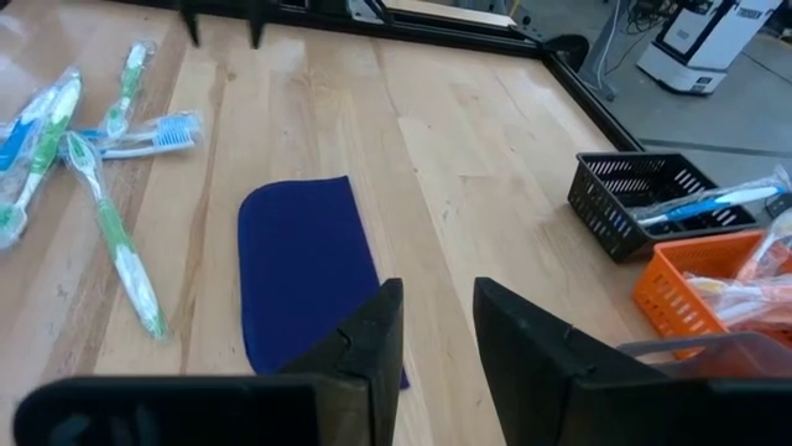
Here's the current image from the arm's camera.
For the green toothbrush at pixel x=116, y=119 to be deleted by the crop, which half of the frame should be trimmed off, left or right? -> left
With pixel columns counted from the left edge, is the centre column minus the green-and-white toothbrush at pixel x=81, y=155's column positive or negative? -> positive
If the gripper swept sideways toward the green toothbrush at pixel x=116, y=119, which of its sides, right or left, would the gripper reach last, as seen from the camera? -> left
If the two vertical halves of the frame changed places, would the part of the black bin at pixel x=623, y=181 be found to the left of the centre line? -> yes
